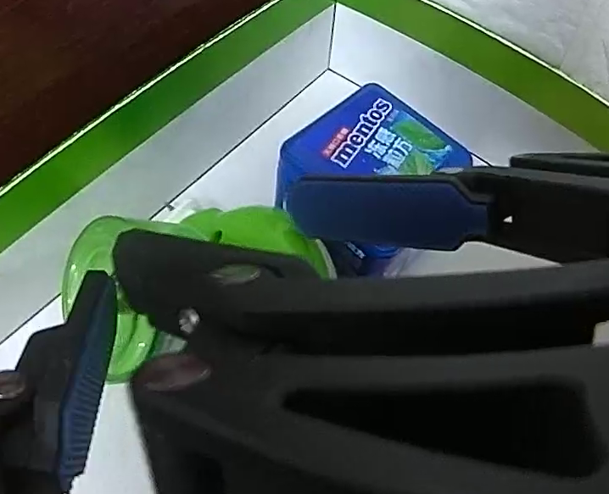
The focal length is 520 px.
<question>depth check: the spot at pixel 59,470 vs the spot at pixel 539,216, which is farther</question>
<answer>The spot at pixel 539,216.</answer>
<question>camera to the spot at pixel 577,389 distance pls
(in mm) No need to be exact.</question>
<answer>36 millimetres.</answer>
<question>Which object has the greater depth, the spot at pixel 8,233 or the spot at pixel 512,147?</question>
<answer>The spot at pixel 512,147.</answer>
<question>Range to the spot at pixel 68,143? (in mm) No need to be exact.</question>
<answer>146 millimetres.</answer>
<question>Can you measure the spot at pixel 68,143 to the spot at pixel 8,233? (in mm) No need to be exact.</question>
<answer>36 millimetres.</answer>
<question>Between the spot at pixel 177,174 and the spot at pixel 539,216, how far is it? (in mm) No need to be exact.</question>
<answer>146 millimetres.</answer>
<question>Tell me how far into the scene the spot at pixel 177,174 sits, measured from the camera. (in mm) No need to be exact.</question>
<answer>207 millimetres.</answer>
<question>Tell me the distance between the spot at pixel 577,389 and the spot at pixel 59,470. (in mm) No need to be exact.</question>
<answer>64 millimetres.</answer>
